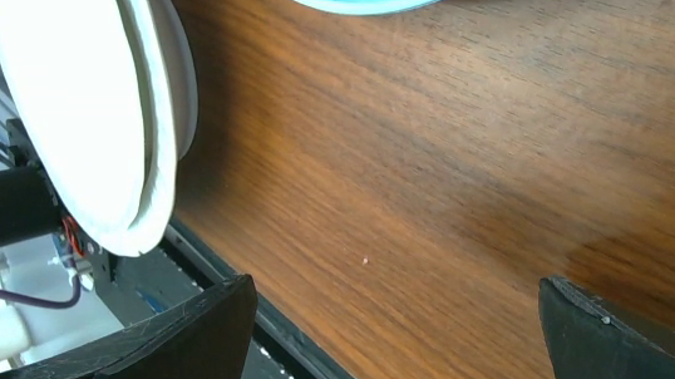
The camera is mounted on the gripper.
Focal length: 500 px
Input: Which direction of camera yaw, left or right, would take the white plate located at (58, 34) farther from the middle of the image?
Output: Right.
Input: Is the part of the white plate located at (58, 34) lost if only the left half of the frame is kept?
Output: No.
